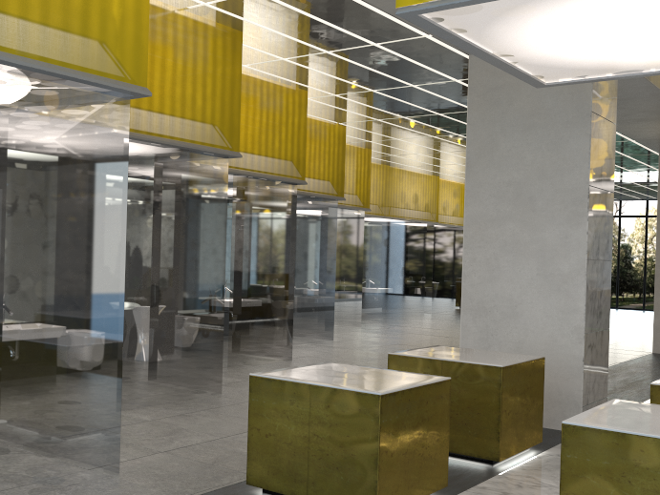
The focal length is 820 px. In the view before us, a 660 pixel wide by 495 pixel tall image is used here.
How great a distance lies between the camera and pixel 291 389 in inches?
301

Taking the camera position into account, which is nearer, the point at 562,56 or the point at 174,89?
the point at 562,56

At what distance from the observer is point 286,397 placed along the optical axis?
301 inches

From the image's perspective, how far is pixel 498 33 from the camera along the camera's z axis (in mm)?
7414

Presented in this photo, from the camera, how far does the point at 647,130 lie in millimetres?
21293

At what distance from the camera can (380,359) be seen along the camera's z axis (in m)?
19.8

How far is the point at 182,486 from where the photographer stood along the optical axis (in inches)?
309

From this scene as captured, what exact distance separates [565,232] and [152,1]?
21.5 feet

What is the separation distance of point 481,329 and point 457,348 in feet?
5.84

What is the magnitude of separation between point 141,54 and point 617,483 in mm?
5375

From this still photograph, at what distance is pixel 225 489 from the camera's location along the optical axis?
7.92 metres

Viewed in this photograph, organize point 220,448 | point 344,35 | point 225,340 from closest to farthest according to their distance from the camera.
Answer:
point 220,448 → point 344,35 → point 225,340

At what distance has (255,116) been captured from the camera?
16.7m

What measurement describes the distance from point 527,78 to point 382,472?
14.1ft

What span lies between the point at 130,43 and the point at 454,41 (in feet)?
9.60

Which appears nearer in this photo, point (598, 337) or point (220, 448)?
point (220, 448)

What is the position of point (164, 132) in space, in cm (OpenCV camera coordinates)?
(-232, -169, 1176)

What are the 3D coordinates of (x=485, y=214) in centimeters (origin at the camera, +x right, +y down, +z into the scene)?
(215, -49, 1322)

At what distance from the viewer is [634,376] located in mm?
19770

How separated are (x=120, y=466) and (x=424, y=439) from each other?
298 centimetres

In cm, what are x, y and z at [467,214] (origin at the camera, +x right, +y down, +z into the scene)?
(192, -50, 1334)

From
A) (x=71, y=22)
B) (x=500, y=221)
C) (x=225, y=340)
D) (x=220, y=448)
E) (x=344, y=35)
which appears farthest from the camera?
(x=225, y=340)

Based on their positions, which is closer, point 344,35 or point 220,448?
point 220,448
